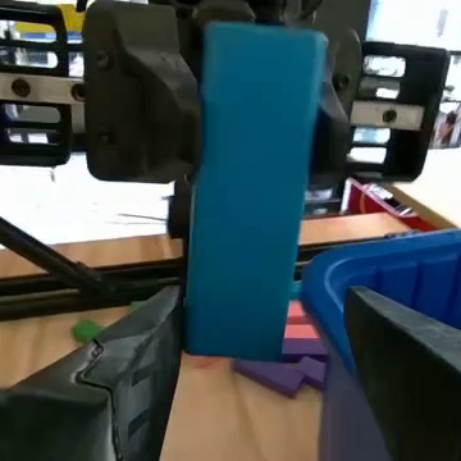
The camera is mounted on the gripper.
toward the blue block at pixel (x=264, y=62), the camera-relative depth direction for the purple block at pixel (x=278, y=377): closer
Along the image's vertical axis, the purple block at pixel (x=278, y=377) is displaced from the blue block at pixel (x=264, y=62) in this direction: down.
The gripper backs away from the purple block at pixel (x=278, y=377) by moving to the left.
